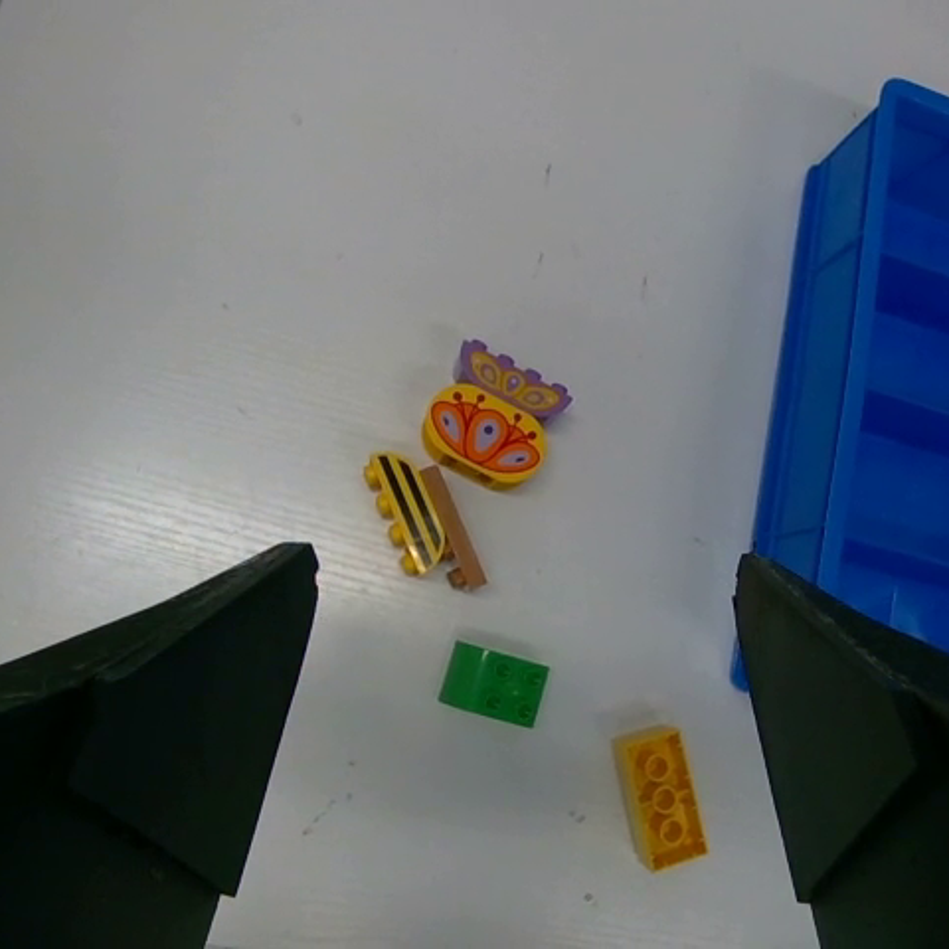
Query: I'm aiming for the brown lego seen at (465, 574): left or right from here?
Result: left
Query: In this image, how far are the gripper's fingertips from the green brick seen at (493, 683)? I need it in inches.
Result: about 9.8 inches
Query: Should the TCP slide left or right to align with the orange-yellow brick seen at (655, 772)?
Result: right
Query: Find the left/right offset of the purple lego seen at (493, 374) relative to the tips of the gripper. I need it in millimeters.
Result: left by 25 millimeters
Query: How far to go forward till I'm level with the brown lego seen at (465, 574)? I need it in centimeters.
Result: about 12.2 centimeters
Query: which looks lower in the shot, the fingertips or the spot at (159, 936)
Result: the spot at (159, 936)
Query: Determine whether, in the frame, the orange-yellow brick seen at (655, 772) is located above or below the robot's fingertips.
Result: below
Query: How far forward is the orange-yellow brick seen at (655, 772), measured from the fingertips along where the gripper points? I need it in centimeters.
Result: about 5.6 centimeters
